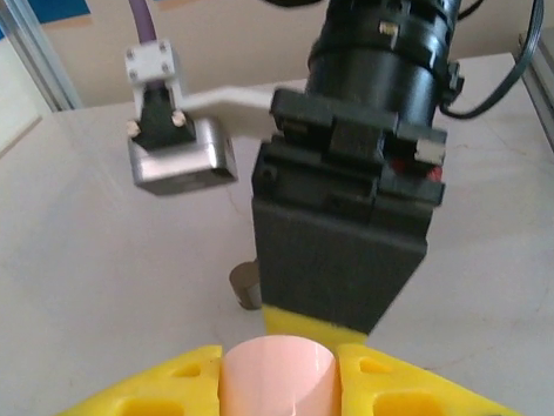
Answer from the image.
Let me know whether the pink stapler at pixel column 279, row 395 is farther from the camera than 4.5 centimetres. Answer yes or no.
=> yes
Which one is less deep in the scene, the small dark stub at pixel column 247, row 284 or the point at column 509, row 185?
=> small dark stub at pixel column 247, row 284
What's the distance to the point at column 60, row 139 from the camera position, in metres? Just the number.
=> 0.679
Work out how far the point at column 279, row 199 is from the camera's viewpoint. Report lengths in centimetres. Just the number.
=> 15.8
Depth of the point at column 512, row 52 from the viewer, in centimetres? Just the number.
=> 61.6
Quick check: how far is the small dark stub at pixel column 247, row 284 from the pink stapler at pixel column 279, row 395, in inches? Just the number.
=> 10.4
